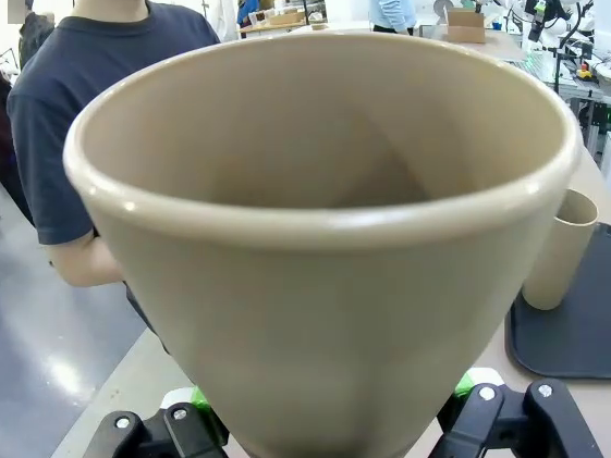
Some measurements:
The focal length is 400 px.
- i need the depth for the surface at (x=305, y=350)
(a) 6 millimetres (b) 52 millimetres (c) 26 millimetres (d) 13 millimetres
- b
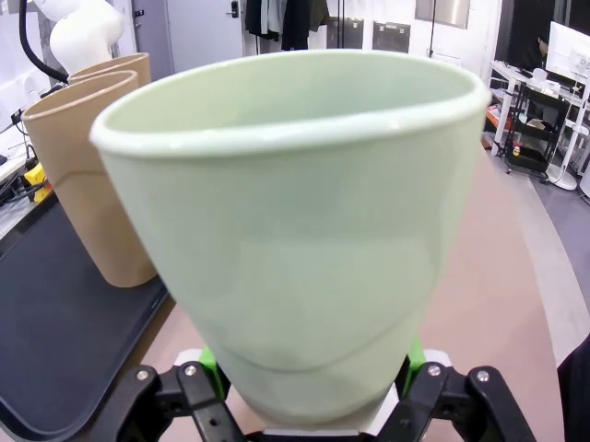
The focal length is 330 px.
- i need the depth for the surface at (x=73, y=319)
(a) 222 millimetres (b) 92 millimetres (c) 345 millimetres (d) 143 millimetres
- a
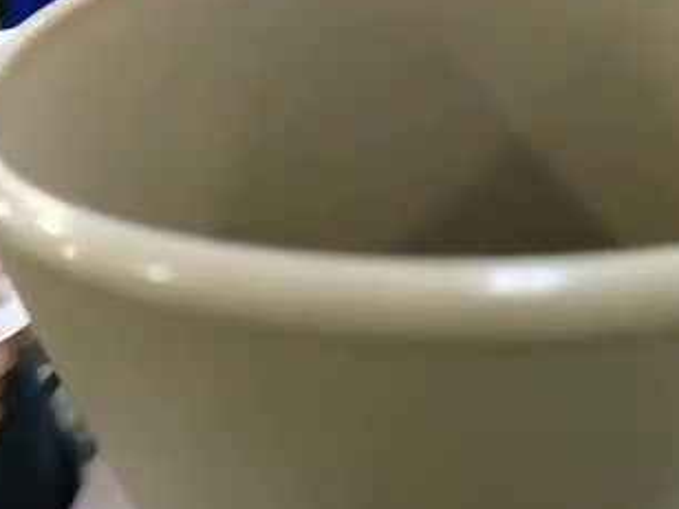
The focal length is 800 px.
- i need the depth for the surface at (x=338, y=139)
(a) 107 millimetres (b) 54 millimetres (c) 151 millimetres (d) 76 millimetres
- a
